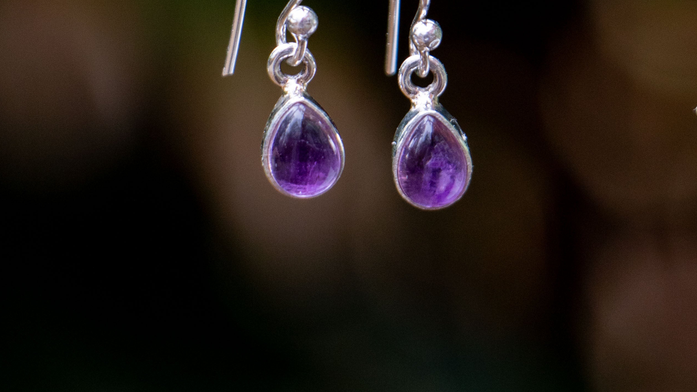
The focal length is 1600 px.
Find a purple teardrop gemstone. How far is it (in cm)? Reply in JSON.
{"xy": [303, 150], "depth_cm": 13.4}
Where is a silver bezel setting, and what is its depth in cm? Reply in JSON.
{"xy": [276, 120], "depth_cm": 13.2}
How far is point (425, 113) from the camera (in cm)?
13.6
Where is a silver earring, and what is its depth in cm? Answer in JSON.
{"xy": [295, 111], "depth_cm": 13.3}
